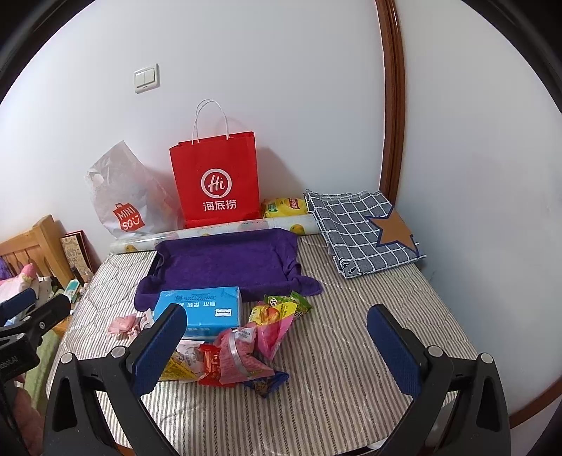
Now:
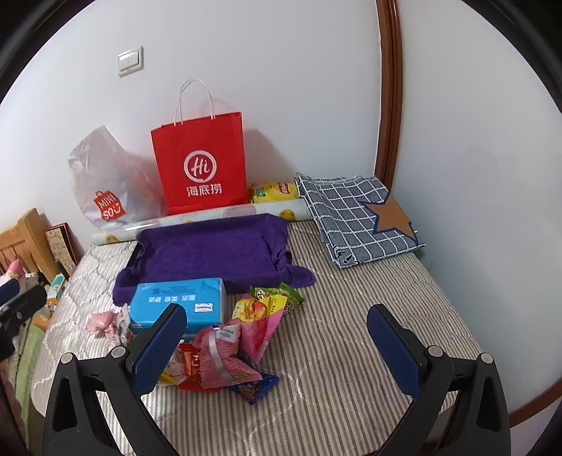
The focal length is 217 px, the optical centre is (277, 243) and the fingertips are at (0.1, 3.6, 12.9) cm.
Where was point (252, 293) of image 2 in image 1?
[266, 301]
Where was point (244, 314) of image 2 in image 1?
[260, 318]
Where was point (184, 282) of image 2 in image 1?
[204, 290]
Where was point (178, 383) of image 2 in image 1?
[199, 379]
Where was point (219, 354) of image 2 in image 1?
[237, 352]
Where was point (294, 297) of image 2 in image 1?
[304, 304]
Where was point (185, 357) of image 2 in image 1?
[206, 356]
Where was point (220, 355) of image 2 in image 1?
[238, 353]
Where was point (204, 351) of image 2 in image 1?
[224, 350]
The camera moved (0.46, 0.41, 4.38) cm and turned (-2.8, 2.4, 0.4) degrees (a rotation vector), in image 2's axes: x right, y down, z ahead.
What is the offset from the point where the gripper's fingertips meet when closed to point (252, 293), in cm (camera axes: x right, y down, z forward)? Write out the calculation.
In image 1: (266, 301)
Lens distortion: small
Corrected for the turn = (266, 301) rotated by (2.8, -2.4, -0.4) degrees = (257, 290)
Parallax in x = 257 - 252 = 5 px, too small to triangulate
Estimated depth ≈ 35.0 cm
Right of the camera ≈ -4.0 cm
Down from the camera ≈ 8.3 cm
From the fingertips = (right, down, depth) - fingertips = (-4.0, 8.3, 35.0) - (0.1, 3.6, 12.9) = (-4.1, 4.7, 22.1) cm
Between the fingers? no
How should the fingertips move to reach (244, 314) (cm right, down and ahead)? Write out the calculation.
In image 1: (260, 318)
Lens distortion: small
Corrected for the turn = (260, 318) rotated by (2.8, -2.4, -0.4) degrees = (252, 307)
Parallax in x = 252 - 244 = 8 px, too small to triangulate
Estimated depth ≈ 27.2 cm
Right of the camera ≈ -4.2 cm
Down from the camera ≈ 9.3 cm
From the fingertips = (right, down, depth) - fingertips = (-4.2, 9.3, 27.2) - (0.1, 3.6, 12.9) = (-4.3, 5.7, 14.3) cm
Between the fingers? no
